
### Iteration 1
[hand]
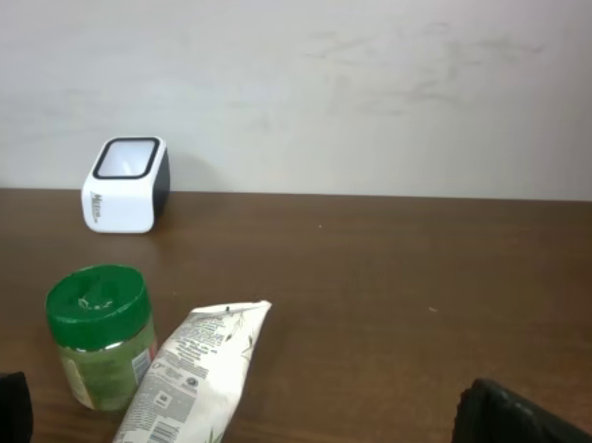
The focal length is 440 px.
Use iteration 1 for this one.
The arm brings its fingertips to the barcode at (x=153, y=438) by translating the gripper 0.045 meters left, 0.122 meters down and 0.097 meters forward.

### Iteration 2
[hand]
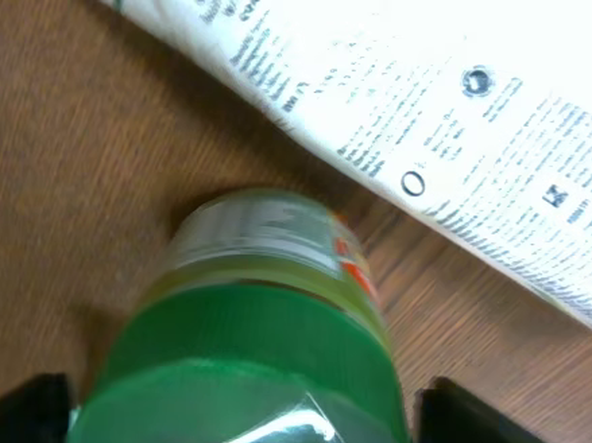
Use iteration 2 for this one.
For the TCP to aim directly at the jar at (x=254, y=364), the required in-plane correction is 0.003 meters right and 0.027 meters up.

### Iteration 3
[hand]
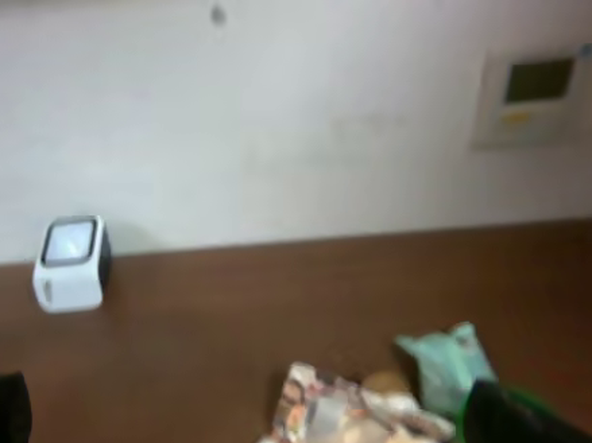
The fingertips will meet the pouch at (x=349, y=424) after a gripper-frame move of 0.090 meters right, 0.208 meters down and 0.186 meters forward.
